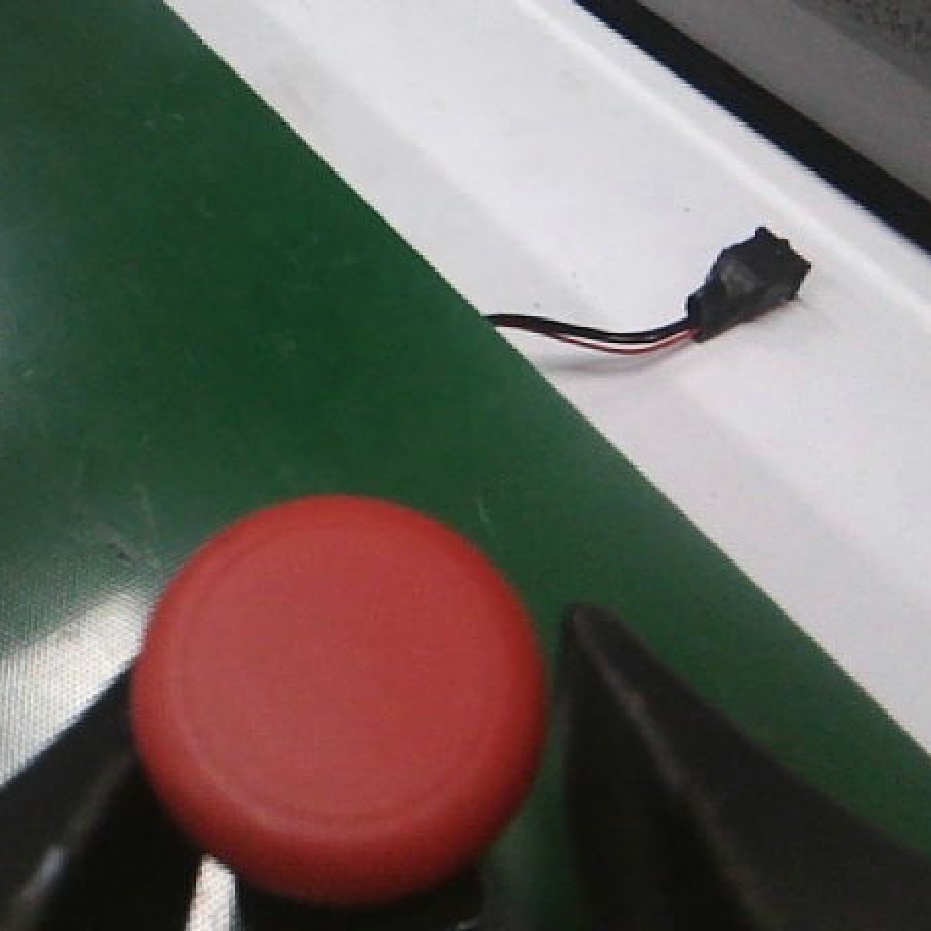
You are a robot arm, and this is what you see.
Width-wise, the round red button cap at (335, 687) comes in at 34 millimeters.
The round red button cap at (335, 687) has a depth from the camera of 82 millimeters.
